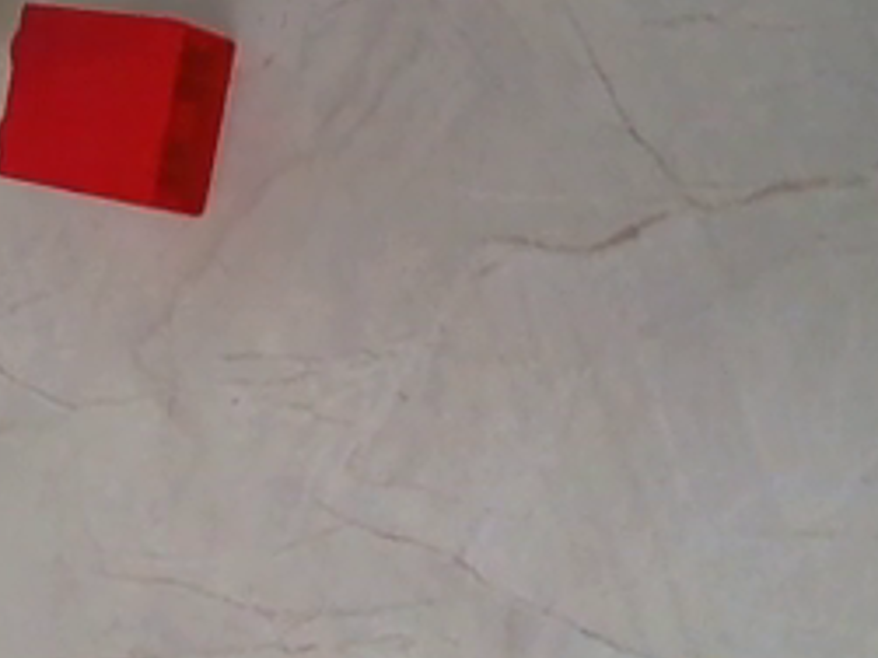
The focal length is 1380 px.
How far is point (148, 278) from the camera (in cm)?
25.3
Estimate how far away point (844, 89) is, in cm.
18.6
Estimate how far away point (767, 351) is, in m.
0.193
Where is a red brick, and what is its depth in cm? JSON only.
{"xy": [117, 106], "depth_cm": 23.6}
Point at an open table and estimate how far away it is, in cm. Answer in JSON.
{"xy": [792, 306], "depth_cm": 19.1}
